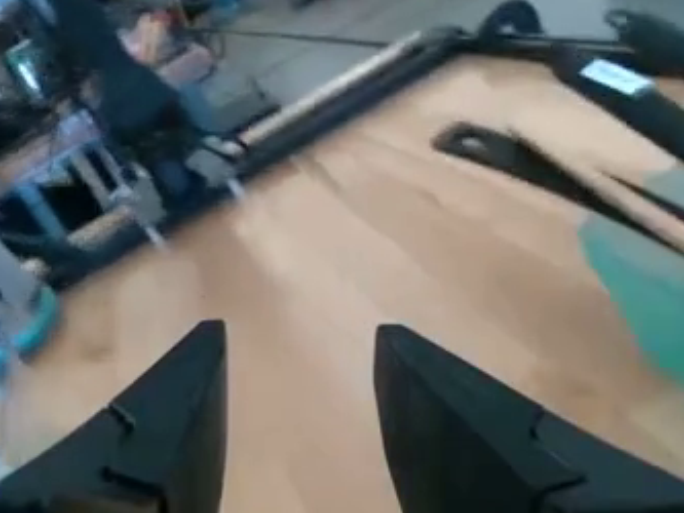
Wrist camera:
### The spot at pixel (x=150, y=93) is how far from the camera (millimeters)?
693 millimeters.

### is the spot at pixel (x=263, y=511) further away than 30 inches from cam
No.

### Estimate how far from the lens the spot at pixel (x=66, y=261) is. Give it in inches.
28.7 inches.

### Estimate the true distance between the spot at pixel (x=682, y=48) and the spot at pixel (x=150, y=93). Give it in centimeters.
51.3 centimeters.

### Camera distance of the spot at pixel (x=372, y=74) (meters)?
0.815 meters.

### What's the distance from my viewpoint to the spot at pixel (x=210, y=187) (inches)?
29.7 inches.

